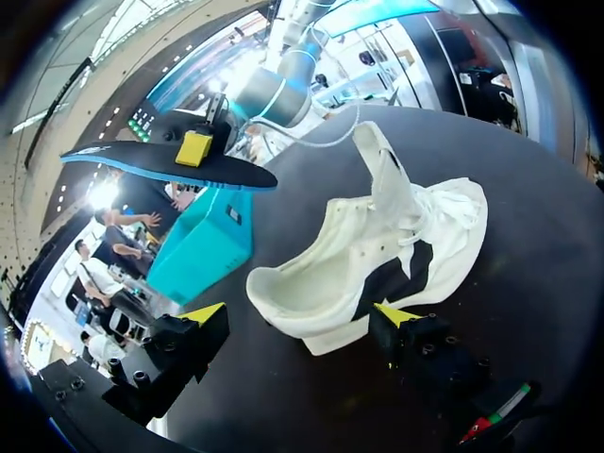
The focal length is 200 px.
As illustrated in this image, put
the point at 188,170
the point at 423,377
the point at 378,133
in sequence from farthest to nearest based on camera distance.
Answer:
the point at 188,170 > the point at 378,133 > the point at 423,377

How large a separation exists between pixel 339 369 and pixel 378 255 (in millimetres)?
141

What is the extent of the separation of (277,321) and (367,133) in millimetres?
169

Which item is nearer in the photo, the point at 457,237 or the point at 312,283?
the point at 457,237

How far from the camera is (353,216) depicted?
0.183 meters

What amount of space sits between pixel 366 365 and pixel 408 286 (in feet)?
0.316

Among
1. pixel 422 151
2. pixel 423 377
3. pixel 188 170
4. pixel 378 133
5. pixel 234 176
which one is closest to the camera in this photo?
pixel 423 377

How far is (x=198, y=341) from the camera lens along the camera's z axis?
0.228 ft

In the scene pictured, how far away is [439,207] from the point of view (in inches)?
5.96

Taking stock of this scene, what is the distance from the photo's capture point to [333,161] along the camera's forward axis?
52.2cm

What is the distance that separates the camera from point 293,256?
361 millimetres

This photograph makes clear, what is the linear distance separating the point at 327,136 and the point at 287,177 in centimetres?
25.0

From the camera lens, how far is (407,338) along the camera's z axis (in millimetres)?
62

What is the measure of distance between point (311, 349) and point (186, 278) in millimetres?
376

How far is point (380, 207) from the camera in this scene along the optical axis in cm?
11.5

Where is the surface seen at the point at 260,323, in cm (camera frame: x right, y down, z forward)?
(-6.3, 14.8, 29.4)

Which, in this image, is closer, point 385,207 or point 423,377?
point 423,377

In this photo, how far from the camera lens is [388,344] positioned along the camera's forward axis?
0.245 ft

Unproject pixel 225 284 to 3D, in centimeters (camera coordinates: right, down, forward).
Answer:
(-17.6, 12.5, 43.4)

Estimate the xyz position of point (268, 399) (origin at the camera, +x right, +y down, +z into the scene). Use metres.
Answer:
(-0.041, 0.220, 0.190)

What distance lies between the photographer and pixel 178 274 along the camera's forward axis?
1.388ft

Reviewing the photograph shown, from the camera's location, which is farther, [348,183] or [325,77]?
[325,77]

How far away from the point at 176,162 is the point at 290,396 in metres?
0.279
